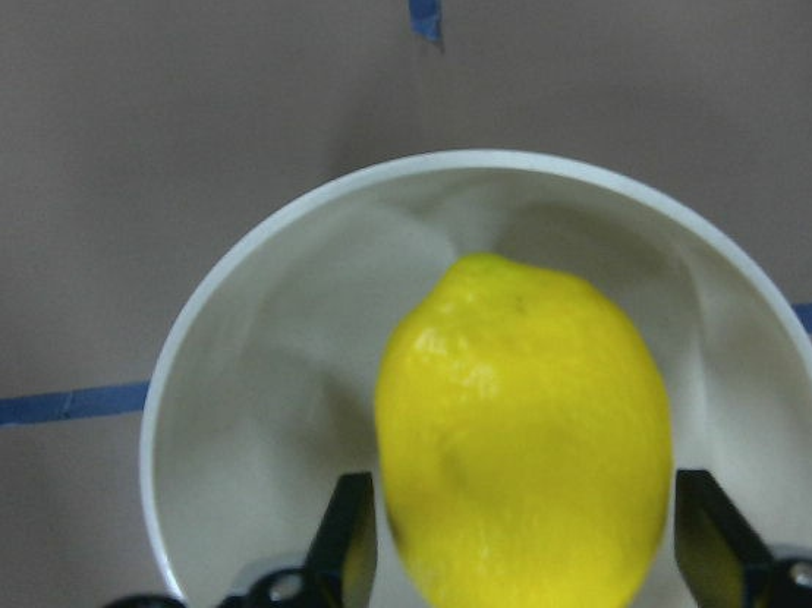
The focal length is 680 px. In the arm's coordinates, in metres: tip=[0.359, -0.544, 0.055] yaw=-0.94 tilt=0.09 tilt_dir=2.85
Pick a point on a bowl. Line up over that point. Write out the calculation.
Bowl: at (258, 402)
Spot straight below the gripper: (523, 506)
Gap right in the picture ≈ -0.071 m
Gap up in the picture ≈ 0.017 m
Picture right, in the arm's axes = (cos(yaw), sin(yaw)) = (cos(-0.94), sin(-0.94)) = (0.590, -0.808)
Picture up, in the arm's axes = (-sin(yaw), cos(yaw)) = (0.808, 0.590)
Move = gap right × picture right + gap up × picture up = -0.071 × (0.590, -0.808) + 0.017 × (0.808, 0.590) = (-0.028, 0.067) m
Goal = tip + move = (0.359, -0.544) + (-0.028, 0.067) = (0.331, -0.477) m
Distance to move = √((-0.028)² + 0.067²) = 0.073 m
Already lined up (within 0.02 m)? 0.073 ≥ 0.02, so no
